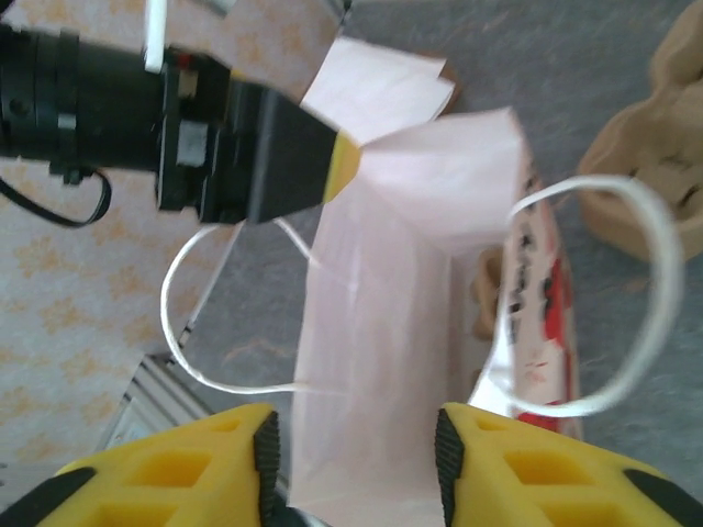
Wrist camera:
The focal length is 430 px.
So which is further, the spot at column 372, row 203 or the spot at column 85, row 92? The spot at column 372, row 203
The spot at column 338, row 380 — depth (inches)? 10.9 inches
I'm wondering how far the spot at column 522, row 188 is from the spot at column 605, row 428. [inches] 11.2 inches
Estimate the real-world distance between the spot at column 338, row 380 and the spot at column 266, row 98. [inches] 7.0 inches
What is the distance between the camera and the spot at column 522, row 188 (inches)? 8.5 inches
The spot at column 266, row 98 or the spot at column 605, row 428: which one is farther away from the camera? The spot at column 605, row 428
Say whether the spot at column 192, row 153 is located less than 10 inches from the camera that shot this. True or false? True
